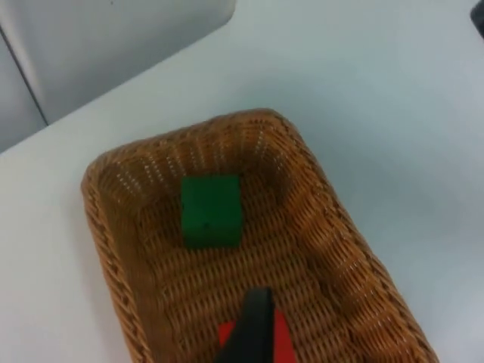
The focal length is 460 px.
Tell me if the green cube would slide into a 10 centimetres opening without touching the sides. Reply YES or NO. YES
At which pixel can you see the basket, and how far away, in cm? (339, 249), 38.5 centimetres
